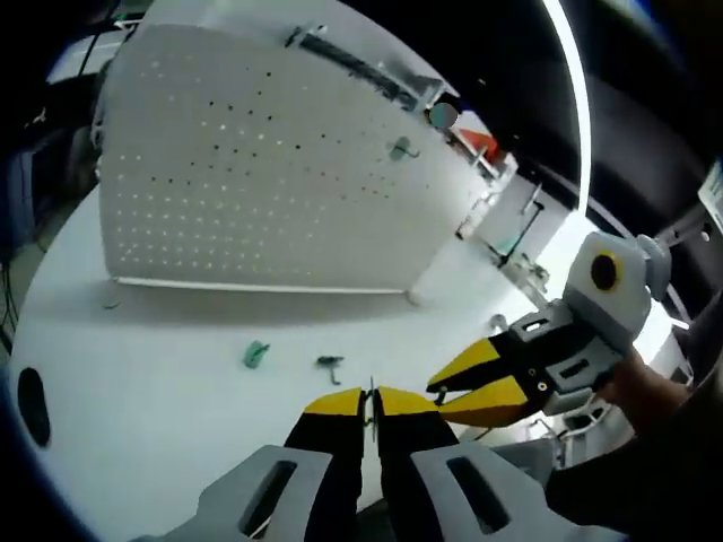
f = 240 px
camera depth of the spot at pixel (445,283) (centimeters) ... 88
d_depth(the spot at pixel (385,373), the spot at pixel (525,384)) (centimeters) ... 30
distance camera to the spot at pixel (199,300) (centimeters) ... 31
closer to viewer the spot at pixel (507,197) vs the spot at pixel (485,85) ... spot at pixel (485,85)
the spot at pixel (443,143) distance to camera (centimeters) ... 37
